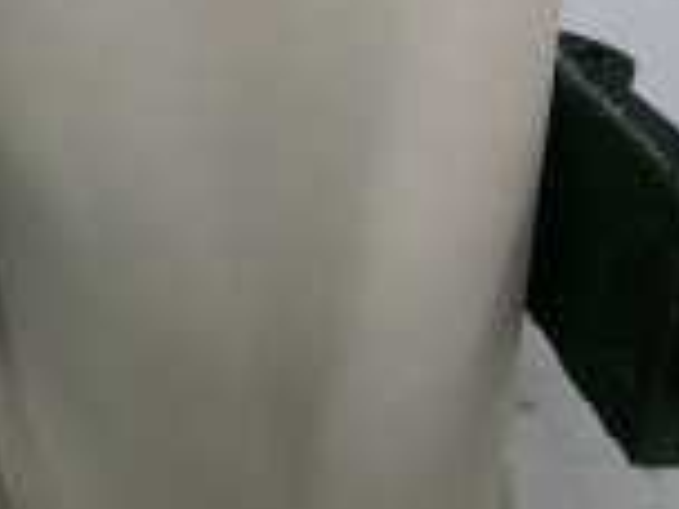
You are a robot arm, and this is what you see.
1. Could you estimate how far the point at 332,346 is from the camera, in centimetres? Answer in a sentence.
It's roughly 8.5 centimetres from the lens.
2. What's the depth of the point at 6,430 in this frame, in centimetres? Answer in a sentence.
The depth is 9.9 centimetres.
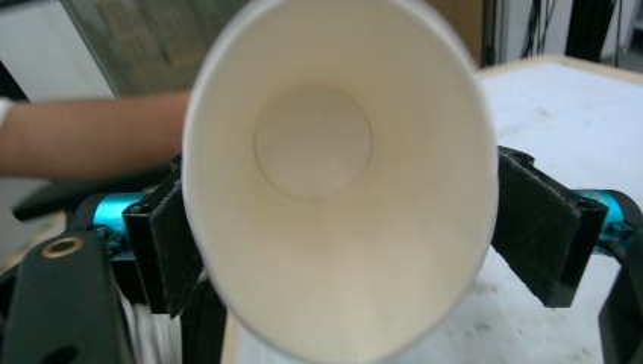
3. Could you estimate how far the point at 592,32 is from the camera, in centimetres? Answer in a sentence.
It's roughly 109.1 centimetres from the lens.
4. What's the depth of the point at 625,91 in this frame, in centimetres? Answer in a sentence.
The depth is 40.9 centimetres.
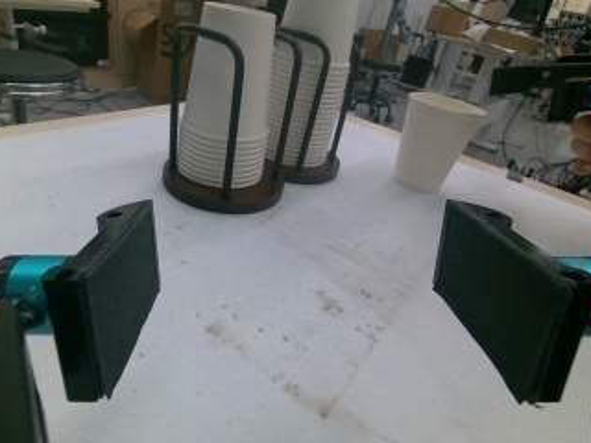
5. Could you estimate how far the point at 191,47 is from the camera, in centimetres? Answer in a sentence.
It's roughly 252.9 centimetres from the lens.
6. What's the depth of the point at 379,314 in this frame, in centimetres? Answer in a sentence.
The depth is 25.4 centimetres.
